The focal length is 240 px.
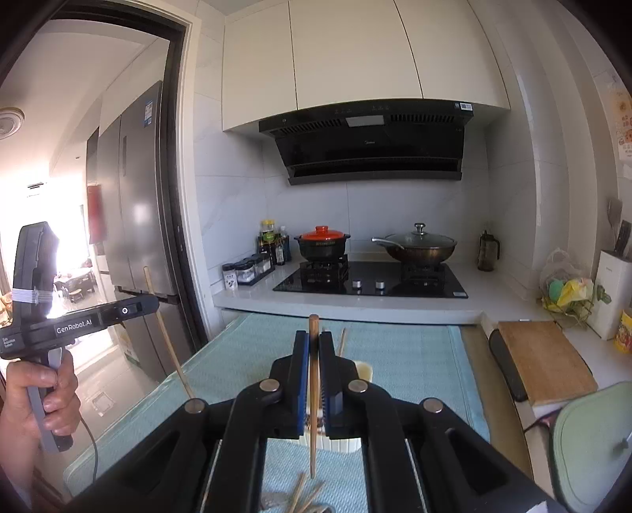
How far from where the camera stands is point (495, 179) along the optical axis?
2.773 feet

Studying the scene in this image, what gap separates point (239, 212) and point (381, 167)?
2.377 feet

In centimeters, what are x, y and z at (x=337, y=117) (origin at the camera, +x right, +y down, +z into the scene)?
(9.6, -60.2, 79.4)

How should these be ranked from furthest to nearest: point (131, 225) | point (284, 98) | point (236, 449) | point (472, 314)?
point (131, 225) → point (284, 98) → point (472, 314) → point (236, 449)

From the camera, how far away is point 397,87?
0.663 m

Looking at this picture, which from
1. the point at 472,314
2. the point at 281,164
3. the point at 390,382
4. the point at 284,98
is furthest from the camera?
the point at 281,164

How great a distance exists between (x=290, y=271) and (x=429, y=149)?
88.7 centimetres

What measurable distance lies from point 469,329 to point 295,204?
1071mm

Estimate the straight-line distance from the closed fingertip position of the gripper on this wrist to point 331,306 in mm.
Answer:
672

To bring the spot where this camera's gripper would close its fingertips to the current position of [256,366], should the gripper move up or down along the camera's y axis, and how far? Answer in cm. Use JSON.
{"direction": "down", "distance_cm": 21.4}

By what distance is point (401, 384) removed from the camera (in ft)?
1.617

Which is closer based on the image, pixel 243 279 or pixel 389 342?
pixel 389 342

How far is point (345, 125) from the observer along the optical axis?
0.900 meters

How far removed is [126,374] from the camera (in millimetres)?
1520

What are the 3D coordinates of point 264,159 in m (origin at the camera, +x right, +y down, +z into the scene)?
(-0.279, -0.672, 1.306)

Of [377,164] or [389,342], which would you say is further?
[377,164]

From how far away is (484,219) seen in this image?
100.7 centimetres

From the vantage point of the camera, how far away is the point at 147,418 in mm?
392

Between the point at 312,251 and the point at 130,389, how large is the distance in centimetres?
178.0

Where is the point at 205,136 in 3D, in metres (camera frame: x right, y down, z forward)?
(-0.453, -0.580, 0.839)

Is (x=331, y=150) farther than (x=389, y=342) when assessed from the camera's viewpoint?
Yes

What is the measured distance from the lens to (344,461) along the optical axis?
12.75 inches

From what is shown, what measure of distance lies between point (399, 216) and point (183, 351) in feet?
4.324

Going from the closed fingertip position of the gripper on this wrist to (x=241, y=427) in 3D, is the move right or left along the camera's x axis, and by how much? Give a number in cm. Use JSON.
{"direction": "left", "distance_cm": 2.1}

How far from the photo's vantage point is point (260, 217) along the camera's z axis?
4.347 ft

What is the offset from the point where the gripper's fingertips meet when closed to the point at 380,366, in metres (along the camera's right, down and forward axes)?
(0.170, 0.200, 0.435)

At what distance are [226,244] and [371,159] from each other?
0.770 meters
